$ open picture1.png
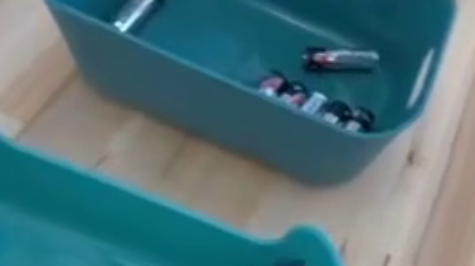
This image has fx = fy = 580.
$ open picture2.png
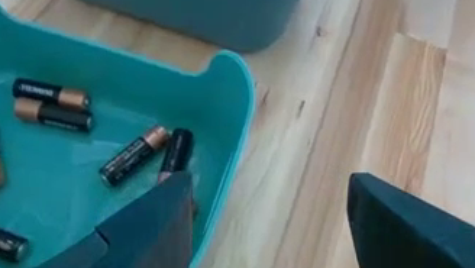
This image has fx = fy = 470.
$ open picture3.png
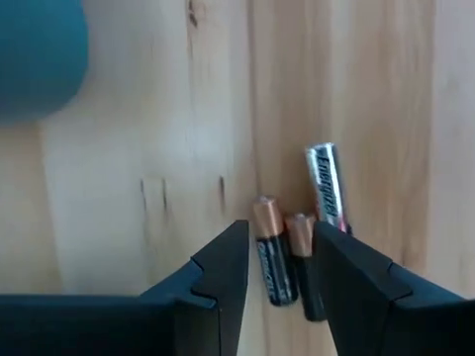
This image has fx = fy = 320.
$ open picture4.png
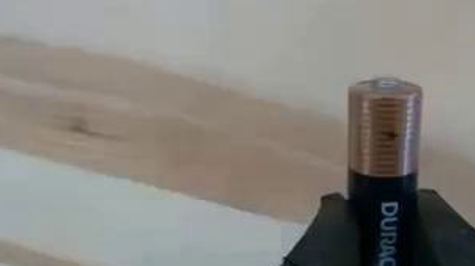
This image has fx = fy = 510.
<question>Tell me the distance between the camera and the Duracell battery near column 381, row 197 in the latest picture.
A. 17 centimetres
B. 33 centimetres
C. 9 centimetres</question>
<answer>C</answer>
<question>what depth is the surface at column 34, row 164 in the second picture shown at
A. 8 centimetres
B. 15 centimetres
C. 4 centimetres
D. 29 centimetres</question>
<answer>D</answer>
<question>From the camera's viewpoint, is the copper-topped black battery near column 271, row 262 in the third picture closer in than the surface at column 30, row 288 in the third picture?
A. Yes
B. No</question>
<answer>A</answer>
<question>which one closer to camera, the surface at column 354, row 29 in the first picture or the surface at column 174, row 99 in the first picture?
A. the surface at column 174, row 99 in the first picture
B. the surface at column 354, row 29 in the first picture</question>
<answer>A</answer>
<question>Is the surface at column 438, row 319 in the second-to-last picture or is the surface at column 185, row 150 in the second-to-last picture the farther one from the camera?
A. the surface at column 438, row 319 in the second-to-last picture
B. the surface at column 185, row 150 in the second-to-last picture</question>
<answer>B</answer>
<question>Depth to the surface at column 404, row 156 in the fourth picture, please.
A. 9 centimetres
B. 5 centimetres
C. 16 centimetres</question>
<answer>A</answer>
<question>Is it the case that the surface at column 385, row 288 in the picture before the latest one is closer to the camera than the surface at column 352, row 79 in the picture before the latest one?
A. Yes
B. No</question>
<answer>A</answer>
